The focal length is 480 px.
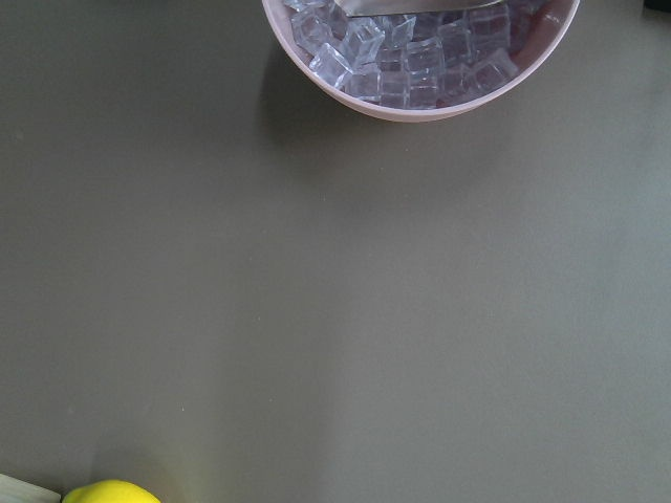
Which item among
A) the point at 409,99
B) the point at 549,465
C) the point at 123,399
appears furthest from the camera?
the point at 123,399

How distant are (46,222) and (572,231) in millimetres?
430

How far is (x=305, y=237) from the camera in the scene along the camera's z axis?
15.43 inches

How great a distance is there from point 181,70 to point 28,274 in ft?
0.70

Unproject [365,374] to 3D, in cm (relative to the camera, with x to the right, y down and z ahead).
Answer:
(2.3, 9.9, 38.3)

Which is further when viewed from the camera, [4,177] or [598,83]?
[4,177]

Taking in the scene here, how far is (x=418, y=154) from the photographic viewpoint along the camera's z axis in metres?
0.39

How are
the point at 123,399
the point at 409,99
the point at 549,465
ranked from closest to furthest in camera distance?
the point at 409,99 → the point at 549,465 → the point at 123,399

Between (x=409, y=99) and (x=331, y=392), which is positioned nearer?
(x=409, y=99)

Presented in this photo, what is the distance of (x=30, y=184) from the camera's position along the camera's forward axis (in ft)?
1.35

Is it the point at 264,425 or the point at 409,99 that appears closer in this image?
the point at 409,99

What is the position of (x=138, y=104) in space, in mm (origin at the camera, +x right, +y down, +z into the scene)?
(-167, -123, 408)

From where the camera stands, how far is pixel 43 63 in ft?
1.36

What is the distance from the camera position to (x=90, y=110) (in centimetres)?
41.0

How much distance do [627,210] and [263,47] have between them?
1.045 feet

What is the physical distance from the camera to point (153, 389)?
0.39 m

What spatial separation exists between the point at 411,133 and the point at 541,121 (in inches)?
4.03

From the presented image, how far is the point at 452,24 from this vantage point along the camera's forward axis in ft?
1.09

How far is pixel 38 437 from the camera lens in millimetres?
398

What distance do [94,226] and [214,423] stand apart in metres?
0.19

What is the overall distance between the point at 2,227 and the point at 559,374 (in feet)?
1.54

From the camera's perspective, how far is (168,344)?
0.40 meters

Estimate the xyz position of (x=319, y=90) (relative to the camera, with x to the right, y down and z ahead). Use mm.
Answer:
(-14, -131, 398)
